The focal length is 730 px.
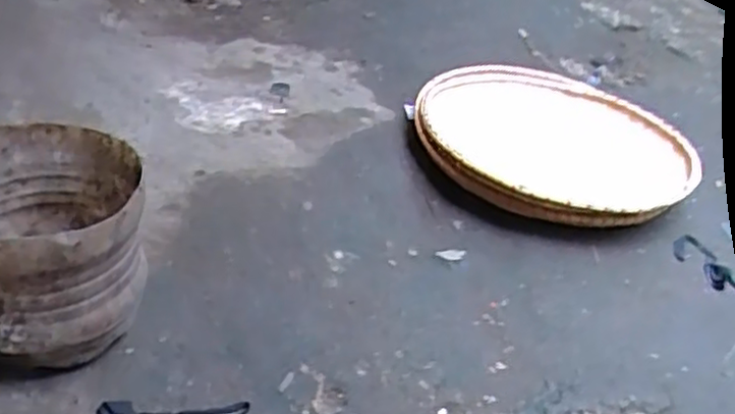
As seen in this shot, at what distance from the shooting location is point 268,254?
1159 mm

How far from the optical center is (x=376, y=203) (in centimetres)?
134.6

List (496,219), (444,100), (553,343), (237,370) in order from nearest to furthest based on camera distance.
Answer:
1. (237,370)
2. (553,343)
3. (496,219)
4. (444,100)

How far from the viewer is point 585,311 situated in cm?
119.5

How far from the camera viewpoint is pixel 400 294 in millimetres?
1182

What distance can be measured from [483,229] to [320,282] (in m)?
0.38

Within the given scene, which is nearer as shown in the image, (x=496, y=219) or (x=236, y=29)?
(x=496, y=219)

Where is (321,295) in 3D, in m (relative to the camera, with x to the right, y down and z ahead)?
(-0.071, 0.136, 1.130)

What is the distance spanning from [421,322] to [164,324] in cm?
38.9

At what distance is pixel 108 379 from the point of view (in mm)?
936

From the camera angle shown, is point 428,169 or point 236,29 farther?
point 236,29

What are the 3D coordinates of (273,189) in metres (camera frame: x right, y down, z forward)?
(-0.167, -0.032, 1.302)

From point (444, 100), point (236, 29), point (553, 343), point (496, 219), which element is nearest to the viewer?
point (553, 343)

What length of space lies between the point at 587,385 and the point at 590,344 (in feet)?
0.26

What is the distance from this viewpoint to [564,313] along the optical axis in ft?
3.93

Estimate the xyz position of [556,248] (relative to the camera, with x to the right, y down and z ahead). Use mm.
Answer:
(349, 76, 1356)

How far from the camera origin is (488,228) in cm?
138.4

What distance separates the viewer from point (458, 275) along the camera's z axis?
4.119 ft

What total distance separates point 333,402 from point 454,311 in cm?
28.6

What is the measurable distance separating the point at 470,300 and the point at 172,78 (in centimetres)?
79.3

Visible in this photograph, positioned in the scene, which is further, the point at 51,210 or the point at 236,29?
the point at 236,29

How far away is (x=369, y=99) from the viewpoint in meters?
1.69

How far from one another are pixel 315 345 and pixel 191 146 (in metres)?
0.51
